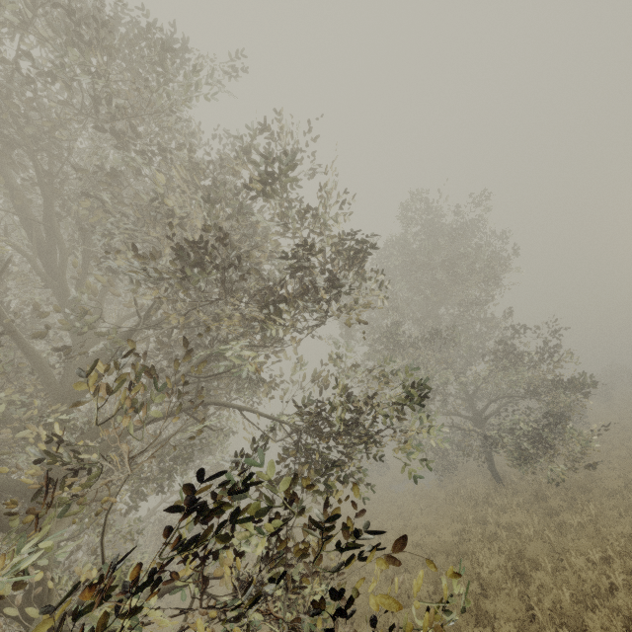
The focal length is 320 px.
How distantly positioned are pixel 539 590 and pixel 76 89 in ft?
53.6

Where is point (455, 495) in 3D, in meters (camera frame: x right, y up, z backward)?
(7.16, -9.19, -16.20)

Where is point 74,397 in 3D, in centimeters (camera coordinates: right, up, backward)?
(-456, -154, -597)

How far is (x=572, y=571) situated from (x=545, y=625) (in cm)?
189

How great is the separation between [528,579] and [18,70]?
15600 millimetres

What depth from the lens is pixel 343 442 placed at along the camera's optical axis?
303 inches

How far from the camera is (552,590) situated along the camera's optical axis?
779cm

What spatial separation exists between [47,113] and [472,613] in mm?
13832

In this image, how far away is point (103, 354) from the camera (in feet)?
22.1

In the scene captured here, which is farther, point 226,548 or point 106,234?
point 106,234

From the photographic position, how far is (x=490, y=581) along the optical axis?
8469 millimetres

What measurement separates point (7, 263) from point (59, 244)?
128 centimetres

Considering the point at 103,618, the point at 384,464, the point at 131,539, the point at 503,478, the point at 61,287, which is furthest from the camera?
the point at 384,464

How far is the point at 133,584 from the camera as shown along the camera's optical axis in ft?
6.79

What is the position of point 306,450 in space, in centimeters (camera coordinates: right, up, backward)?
(-21, -300, -703)

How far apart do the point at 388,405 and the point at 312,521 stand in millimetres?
3216

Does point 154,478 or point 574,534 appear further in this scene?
point 574,534

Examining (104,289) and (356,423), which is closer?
(356,423)

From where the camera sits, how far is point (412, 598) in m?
9.45

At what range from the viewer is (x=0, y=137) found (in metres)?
6.19

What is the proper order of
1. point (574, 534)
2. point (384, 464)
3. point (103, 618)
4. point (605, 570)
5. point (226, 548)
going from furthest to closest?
1. point (384, 464)
2. point (574, 534)
3. point (605, 570)
4. point (226, 548)
5. point (103, 618)

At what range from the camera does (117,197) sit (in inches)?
229

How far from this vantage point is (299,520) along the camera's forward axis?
841 inches
